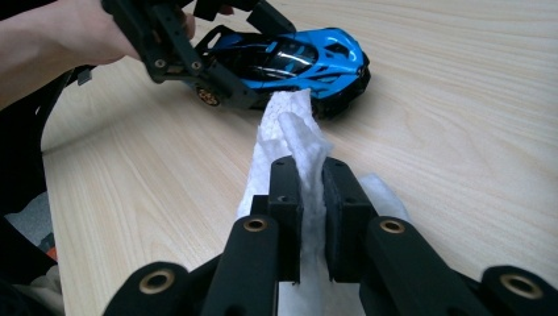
Which one is more in the foreground, the spot at pixel 541,19 or the wipe at 294,141?
the wipe at 294,141

From where this photo was taken, how far away is the spot at pixel 541,116?
approximately 159 mm

hey which is further back, the spot at pixel 498,46 or the spot at pixel 540,132
the spot at pixel 498,46

For the log: distance between the wipe at 294,141 and the toy car at 296,62?
approximately 102 mm

